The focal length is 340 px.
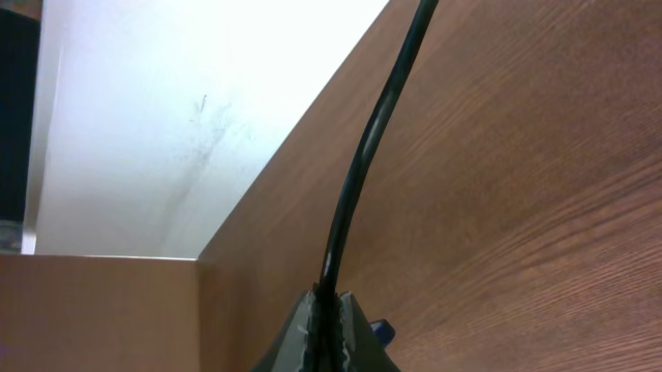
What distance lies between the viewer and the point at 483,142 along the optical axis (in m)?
0.336

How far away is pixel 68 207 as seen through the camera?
0.685 m

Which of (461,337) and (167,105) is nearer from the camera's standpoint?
(461,337)

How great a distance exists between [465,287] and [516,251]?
0.060 metres

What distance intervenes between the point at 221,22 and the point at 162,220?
0.510m

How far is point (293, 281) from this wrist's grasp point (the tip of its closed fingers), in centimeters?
48.5

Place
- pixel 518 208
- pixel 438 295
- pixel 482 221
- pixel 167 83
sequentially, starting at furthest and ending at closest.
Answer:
pixel 167 83
pixel 438 295
pixel 482 221
pixel 518 208

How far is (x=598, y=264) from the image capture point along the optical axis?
0.796 feet

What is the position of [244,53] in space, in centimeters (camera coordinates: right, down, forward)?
(-12.7, -20.1, 51.0)

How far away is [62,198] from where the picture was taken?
0.663m

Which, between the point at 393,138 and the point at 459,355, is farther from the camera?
the point at 393,138

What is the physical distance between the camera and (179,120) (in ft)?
1.897

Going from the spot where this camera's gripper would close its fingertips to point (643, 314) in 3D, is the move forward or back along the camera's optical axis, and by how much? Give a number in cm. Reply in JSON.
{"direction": "forward", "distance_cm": 12.5}

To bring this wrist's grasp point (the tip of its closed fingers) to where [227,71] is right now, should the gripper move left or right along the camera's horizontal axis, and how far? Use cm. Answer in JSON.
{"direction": "left", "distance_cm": 15.9}

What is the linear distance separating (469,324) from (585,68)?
24.4 centimetres

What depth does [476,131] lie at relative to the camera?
0.345m

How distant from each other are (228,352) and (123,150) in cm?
45.4

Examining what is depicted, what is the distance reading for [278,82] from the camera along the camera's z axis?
1.855 ft

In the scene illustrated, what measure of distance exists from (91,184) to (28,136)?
0.410ft

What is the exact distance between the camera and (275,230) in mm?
641

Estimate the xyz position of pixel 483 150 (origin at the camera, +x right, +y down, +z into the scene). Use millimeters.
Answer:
(155, -35, 335)

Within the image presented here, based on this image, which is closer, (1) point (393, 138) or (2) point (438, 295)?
(2) point (438, 295)

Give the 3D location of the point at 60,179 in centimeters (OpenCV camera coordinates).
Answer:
(-50.2, -1.1, 62.3)

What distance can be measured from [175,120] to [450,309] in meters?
0.513

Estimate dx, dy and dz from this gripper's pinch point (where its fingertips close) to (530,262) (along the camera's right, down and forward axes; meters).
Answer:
(0.169, 0.030, 0.184)

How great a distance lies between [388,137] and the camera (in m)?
0.447

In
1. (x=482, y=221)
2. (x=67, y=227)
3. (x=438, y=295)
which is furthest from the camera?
(x=67, y=227)
